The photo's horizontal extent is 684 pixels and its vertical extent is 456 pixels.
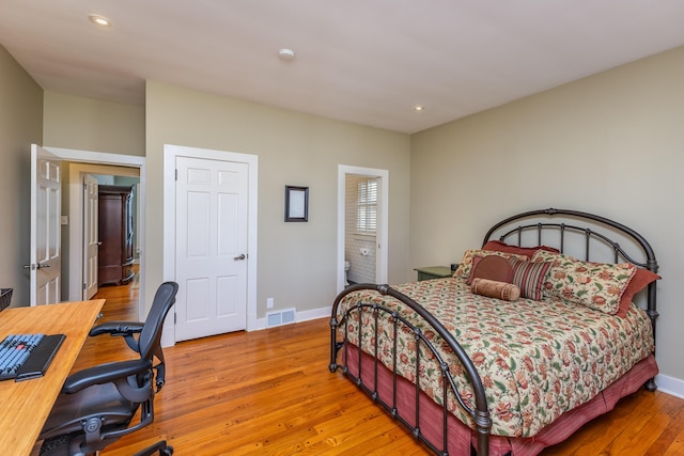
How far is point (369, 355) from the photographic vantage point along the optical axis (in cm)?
240

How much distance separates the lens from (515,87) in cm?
316

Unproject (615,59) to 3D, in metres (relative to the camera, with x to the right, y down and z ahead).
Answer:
(2.25, -1.39, 2.62)

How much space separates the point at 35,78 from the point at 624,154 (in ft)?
18.0

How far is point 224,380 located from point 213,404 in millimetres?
330

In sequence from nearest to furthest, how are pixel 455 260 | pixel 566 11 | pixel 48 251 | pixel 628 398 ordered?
1. pixel 566 11
2. pixel 628 398
3. pixel 48 251
4. pixel 455 260

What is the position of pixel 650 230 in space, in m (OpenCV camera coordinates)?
(2.50, 0.02, 2.58)

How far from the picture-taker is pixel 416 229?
15.9 ft

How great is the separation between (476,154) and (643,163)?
1.63 metres

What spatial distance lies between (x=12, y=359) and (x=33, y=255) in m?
2.00

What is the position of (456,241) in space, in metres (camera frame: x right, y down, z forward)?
(1.52, 0.18, 4.22)

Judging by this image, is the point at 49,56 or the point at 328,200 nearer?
the point at 49,56

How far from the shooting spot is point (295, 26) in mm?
2221

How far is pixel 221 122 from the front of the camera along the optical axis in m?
3.51

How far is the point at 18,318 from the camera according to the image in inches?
68.6

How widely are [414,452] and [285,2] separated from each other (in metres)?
2.81

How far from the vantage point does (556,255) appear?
2869 mm

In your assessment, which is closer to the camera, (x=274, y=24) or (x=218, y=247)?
(x=274, y=24)

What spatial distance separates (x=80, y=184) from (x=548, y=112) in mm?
5859

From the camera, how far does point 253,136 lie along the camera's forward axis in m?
3.71

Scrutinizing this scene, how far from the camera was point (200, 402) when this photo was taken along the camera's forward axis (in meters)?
2.31

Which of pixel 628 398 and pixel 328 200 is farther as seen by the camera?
pixel 328 200

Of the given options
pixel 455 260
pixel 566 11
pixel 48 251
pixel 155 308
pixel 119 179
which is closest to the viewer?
pixel 155 308
